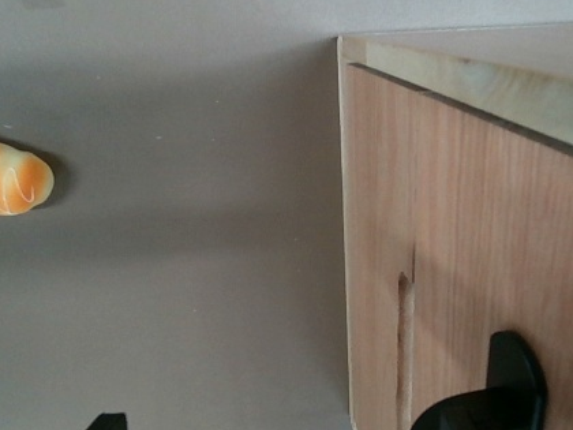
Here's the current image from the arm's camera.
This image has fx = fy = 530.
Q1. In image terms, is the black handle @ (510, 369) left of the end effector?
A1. No

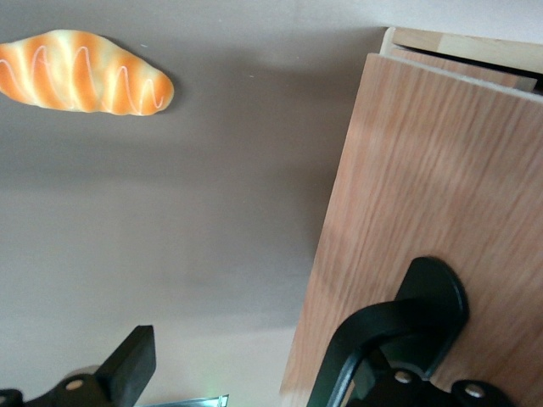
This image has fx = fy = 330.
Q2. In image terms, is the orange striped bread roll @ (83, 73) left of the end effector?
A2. Yes

